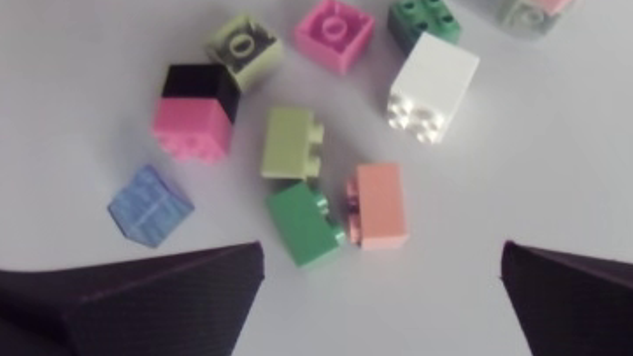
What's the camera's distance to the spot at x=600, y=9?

Approximately 220 mm.

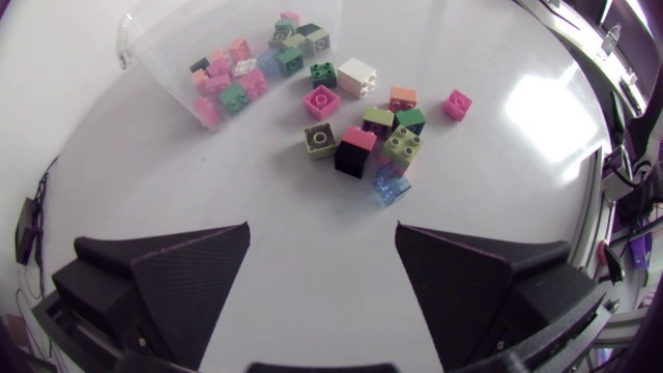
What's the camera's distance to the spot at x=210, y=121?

Approximately 269 mm.

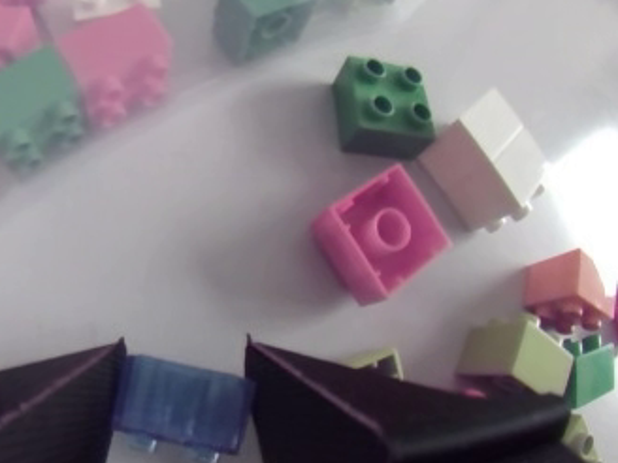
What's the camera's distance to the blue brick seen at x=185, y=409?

Approximately 89 mm.

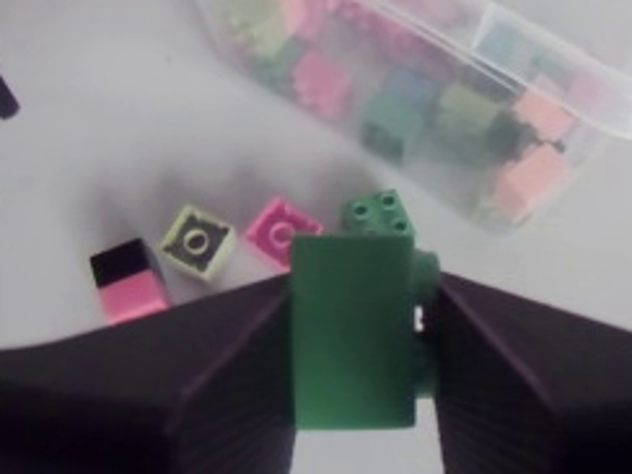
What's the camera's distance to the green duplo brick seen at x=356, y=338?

Approximately 92 mm.

